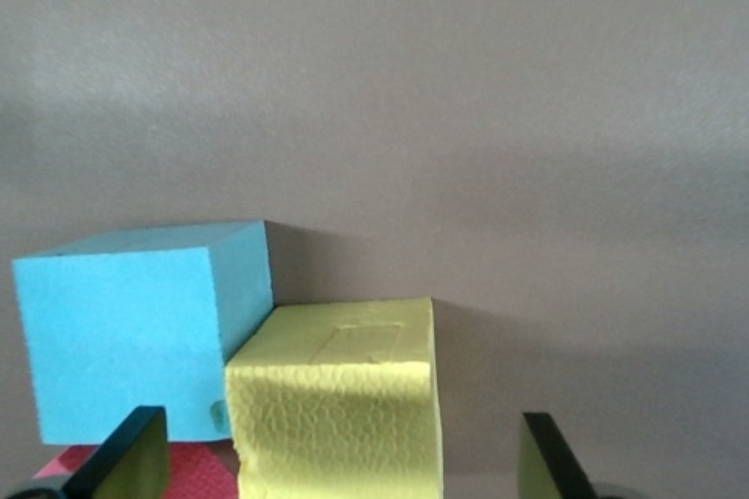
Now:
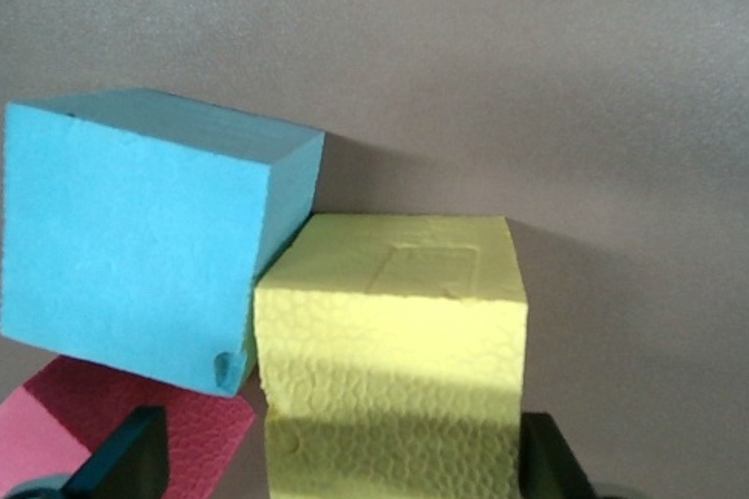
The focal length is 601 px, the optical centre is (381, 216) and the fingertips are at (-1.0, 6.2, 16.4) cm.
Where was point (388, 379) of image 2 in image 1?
[332, 432]
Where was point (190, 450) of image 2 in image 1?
out of view
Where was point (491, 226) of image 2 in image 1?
[418, 305]
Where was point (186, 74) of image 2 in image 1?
[168, 201]
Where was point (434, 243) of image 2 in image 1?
[370, 322]
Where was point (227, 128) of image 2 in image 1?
[186, 234]
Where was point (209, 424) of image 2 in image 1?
[203, 496]
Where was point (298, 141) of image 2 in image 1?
[238, 227]
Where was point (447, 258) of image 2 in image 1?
[376, 334]
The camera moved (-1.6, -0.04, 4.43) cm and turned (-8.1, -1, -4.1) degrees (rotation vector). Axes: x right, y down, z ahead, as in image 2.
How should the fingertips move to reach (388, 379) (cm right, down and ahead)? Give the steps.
In image 1: (332, 432)
Lens distortion: small
With the camera's turn undone = (332, 432) rotated by (8.1, 1, 4.1) degrees = (333, 336)
Shift in x = 333 − 388 = -55 px
Pixels from centre = 333 − 381 = -48 px
Depth = (focal length × move right − pixels from centre × move ahead) / shift = (601 × (-1.6) − (-48) × 4.43) / (-55) = (-961.6 − (-212.64)) / (-55) = -748.96 / (-55) = 13.6 cm
Right of the camera = (x − centre x) × depth / focal length = (388 − 381) × 13.6 / 601 = 0.2 cm
Down from the camera = (y − centre y) × depth / focal length = (379 − 216) × 13.6 / 601 = 3.7 cm
Offset = (right, down, depth) − fingertips = (0.2, 3.7, 13.6) − (-1.0, 6.2, 16.4) = (1.2, -2.5, -2.8) cm
Between the fingers? no
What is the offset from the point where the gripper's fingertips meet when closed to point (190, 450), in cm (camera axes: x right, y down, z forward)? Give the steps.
In image 1: out of view, so can't triangulate
Estimated depth ≈ 17.9 cm
Right of the camera = (x − centre x) × depth / focal length = (190 − 381) × 17.9 / 601 = -5.7 cm
Down from the camera = (y − centre y) × depth / focal length = (450 − 216) × 17.9 / 601 = 7.0 cm
Offset = (right, down, depth) − fingertips = (-5.7, 7.0, 17.9) − (-1.0, 6.2, 16.4) = (-4.7, 0.8, 1.5) cm
Between the fingers? maybe
